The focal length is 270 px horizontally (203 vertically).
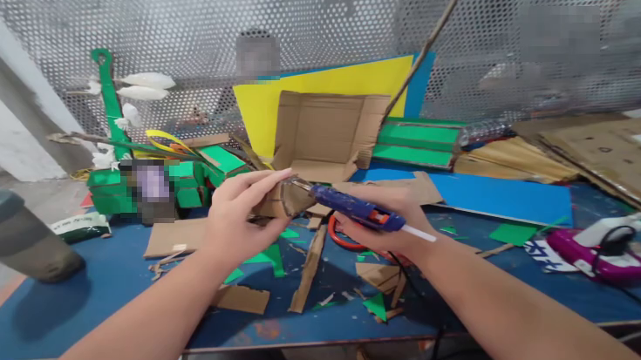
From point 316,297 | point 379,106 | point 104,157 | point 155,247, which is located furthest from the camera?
point 379,106

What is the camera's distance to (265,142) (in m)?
0.663

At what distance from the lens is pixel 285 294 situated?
0.347m

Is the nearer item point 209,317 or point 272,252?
point 209,317

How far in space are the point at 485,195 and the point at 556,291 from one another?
236 millimetres

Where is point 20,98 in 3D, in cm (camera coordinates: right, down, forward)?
(-218.3, -79.1, 179.2)

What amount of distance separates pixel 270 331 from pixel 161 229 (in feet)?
1.019

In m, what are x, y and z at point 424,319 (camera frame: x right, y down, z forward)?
(0.124, 0.227, 0.328)

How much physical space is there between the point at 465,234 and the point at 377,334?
0.895 feet

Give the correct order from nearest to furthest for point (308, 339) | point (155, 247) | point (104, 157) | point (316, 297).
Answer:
1. point (308, 339)
2. point (316, 297)
3. point (155, 247)
4. point (104, 157)

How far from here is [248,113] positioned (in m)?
0.650

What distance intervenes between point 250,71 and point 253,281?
3.995 feet

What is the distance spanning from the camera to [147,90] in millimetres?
527

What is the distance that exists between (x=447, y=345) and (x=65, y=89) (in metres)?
1.016

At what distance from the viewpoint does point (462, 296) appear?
0.300 metres

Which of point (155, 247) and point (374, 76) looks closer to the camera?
point (155, 247)

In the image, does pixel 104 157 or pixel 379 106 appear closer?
pixel 104 157

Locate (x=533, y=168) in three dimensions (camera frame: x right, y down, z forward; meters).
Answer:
(0.437, -0.021, 0.681)

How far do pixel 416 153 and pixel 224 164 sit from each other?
409 mm

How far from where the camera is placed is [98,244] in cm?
42.8

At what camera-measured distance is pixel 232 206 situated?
279mm

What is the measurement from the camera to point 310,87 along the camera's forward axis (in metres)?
0.663

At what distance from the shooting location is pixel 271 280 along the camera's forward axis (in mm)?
370
